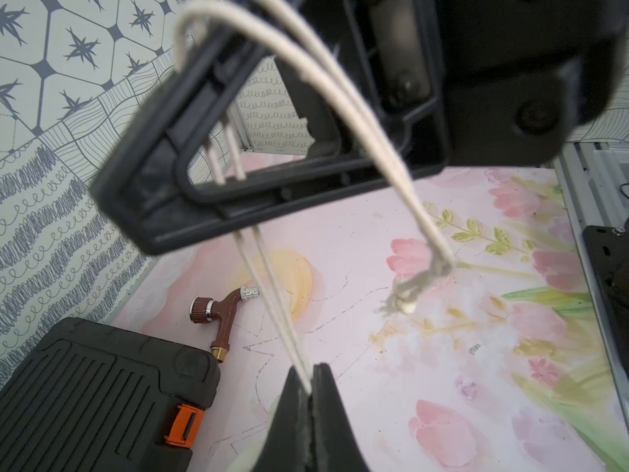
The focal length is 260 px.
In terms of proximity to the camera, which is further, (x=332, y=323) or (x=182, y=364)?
(x=332, y=323)

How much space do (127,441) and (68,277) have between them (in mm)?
291

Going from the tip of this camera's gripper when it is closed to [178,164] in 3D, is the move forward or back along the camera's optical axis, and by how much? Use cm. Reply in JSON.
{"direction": "back", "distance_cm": 4.7}

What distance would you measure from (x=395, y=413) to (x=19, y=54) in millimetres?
654

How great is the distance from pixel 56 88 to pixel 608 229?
845 mm

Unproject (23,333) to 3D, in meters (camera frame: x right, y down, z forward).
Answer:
(-0.433, 0.136, 0.388)

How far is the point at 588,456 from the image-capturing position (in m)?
0.273

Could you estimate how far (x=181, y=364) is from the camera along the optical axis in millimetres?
322

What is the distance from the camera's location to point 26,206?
37.1 centimetres

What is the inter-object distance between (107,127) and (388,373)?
585 millimetres

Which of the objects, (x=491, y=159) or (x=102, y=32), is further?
(x=102, y=32)

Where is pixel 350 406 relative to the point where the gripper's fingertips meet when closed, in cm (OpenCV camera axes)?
(4.6, 14.9, 23.7)

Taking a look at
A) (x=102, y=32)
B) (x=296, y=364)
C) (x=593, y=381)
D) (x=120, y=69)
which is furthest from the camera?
(x=120, y=69)

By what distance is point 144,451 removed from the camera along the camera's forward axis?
0.895ft

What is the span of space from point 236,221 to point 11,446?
46.9cm

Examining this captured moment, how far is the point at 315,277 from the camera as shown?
45.4cm

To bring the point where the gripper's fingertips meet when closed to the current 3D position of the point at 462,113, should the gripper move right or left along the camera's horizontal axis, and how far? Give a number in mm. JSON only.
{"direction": "right", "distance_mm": 39}

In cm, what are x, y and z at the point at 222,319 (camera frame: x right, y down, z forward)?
(-14.4, 12.1, 41.4)

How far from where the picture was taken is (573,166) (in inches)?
19.52

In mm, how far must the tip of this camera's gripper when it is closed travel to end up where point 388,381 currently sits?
292

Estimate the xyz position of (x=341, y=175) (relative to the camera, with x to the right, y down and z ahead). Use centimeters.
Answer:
(0.6, -1.4, 6.5)

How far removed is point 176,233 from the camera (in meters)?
0.053

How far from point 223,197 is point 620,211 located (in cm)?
62.0

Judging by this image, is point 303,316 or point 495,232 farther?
point 495,232

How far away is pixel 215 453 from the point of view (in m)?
0.329

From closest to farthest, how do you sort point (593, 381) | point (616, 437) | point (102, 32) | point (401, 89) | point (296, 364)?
point (401, 89), point (296, 364), point (616, 437), point (593, 381), point (102, 32)

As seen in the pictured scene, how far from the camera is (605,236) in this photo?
0.394m
